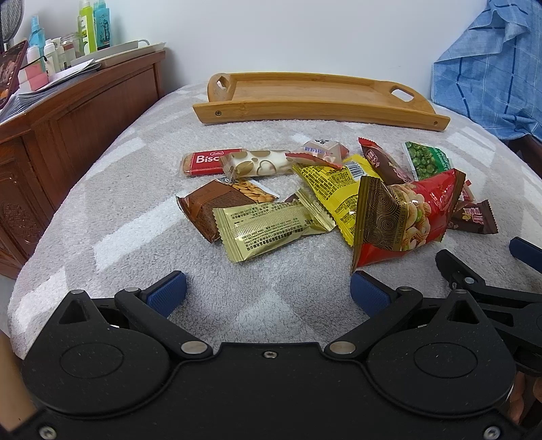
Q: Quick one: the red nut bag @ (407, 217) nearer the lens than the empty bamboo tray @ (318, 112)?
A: yes
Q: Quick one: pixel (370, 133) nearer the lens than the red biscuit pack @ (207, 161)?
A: no
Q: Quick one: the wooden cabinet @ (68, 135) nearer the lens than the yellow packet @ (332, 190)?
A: no
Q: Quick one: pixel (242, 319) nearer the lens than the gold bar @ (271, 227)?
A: yes
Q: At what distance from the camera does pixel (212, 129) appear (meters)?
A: 0.300
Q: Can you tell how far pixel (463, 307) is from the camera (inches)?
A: 2.7
